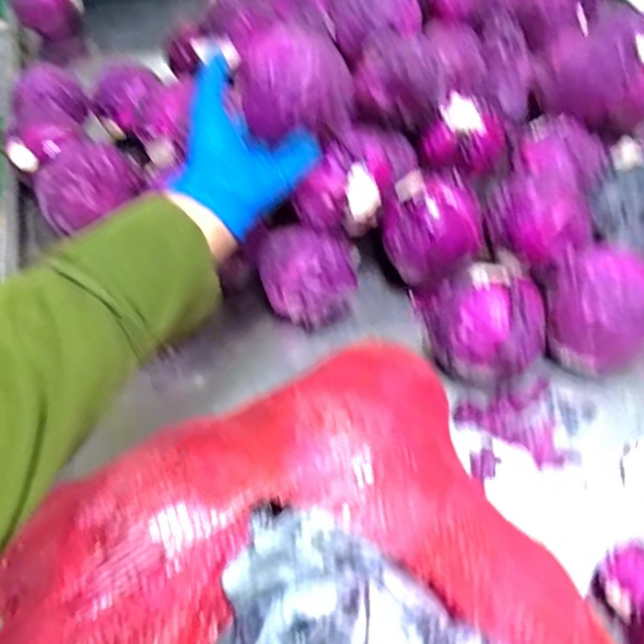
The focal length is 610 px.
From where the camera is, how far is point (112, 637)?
1.180 feet

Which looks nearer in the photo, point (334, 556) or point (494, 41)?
point (334, 556)

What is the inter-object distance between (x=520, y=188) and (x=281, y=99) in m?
0.291

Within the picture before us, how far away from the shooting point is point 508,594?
39.2cm

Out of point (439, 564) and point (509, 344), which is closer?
point (439, 564)

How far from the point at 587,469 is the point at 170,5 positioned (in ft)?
3.943

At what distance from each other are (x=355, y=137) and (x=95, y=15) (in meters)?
0.865

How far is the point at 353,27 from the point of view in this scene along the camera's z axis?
32.51 inches

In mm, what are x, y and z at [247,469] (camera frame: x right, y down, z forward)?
(-51, 100, 414)

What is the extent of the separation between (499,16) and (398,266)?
46.1cm

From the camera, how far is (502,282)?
664 mm

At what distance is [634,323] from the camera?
2.102 feet

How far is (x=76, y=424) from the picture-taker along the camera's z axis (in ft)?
1.150

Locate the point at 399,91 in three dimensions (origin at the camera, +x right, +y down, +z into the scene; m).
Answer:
(0.096, -0.285, 0.754)

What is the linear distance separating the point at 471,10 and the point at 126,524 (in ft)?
2.742

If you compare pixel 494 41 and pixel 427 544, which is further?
pixel 494 41

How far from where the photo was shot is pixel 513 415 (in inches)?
26.69

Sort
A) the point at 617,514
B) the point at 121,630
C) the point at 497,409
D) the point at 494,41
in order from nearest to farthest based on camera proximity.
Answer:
the point at 121,630 < the point at 617,514 < the point at 497,409 < the point at 494,41

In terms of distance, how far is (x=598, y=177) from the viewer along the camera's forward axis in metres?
0.747

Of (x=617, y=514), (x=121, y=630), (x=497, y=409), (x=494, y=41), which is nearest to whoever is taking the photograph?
(x=121, y=630)

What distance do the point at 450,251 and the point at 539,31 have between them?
17.14 inches

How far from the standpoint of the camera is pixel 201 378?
2.569 feet

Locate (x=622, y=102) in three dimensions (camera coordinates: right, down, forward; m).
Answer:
(0.366, -0.267, 0.742)
